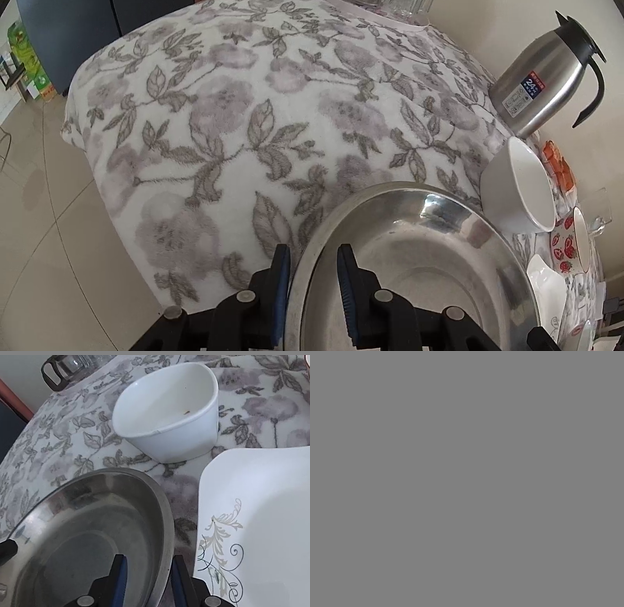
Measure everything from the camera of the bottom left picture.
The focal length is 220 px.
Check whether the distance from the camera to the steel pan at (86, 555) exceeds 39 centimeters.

nope

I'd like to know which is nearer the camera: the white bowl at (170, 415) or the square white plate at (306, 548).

The square white plate sits closer.

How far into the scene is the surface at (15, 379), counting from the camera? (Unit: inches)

40.8 inches from the camera.

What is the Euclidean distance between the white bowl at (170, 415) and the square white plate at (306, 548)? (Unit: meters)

About 0.219 meters.

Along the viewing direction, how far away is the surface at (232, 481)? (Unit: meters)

The depth is 0.166 meters.

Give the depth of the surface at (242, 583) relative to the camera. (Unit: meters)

The surface at (242, 583) sits about 0.135 meters away.

